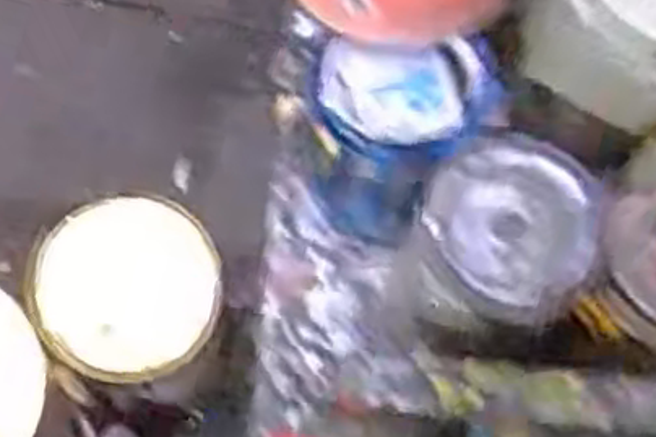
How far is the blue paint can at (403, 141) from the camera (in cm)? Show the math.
Endpoints: (389, 47), (389, 244)
True size ≈ 8.9 cm
Size in the image = 244 - 47 = 197 px
Focal length ≈ 1120 px
Depth = focal length · true size / size in the image = 1120 · 8.9 / 197 = 50.6 cm
